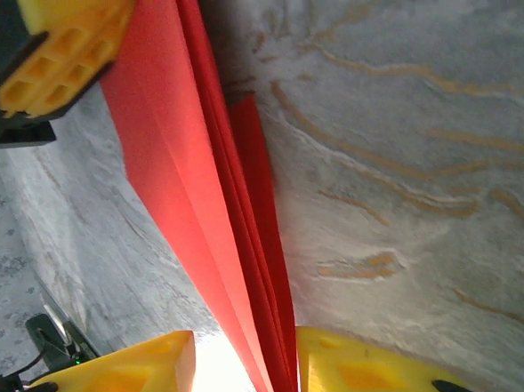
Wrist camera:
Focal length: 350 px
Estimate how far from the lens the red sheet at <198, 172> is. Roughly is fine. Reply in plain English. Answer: 11 cm.
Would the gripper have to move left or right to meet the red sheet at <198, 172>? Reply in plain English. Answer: Left, judging by the image.
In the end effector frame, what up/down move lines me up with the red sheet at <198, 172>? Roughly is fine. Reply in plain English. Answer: You need 4 cm up.
